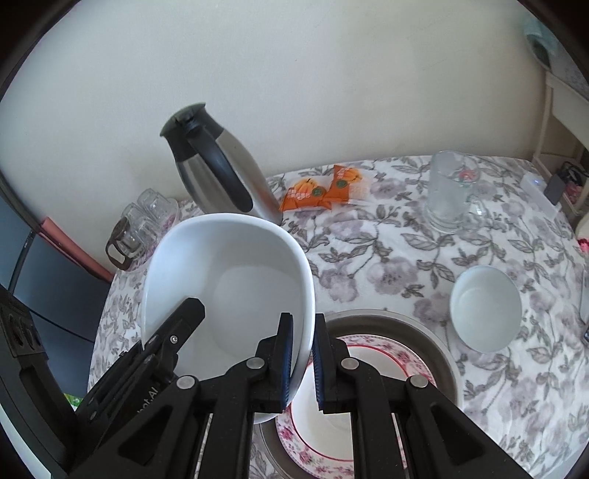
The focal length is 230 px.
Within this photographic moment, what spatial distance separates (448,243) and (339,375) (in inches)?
13.03

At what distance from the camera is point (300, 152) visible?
50.7 centimetres

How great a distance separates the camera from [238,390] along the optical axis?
0.206 ft

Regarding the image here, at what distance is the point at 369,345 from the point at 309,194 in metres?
0.28

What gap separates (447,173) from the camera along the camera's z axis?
0.810 ft

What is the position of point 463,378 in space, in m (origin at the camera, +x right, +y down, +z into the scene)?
(0.216, 0.156, 0.207)

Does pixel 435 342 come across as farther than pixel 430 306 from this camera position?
No

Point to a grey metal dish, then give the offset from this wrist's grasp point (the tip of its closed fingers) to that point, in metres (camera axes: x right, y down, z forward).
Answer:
(413,324), offset (0.126, 0.035, 0.092)

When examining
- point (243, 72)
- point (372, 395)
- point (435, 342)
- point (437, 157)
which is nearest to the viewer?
point (372, 395)

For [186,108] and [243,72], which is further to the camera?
[243,72]

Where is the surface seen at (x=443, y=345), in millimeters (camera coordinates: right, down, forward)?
(156, 92, 196)

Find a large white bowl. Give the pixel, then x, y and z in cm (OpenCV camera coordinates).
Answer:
(236, 283), at (-4.8, 1.8, 17.0)

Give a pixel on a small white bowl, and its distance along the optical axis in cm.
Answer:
(486,307), 22.6 cm

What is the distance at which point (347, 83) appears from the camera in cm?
34.6

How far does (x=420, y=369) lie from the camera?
0.647 ft

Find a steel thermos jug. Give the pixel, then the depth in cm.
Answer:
(225, 173), 25.6 cm

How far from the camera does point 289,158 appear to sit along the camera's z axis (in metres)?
0.52

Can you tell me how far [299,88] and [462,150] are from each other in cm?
42.6

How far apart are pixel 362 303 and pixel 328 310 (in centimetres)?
4.9

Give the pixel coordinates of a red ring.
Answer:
(387, 371)

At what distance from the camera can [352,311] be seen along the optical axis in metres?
0.25

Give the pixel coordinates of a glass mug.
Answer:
(448, 191)

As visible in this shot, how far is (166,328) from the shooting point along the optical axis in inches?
4.65
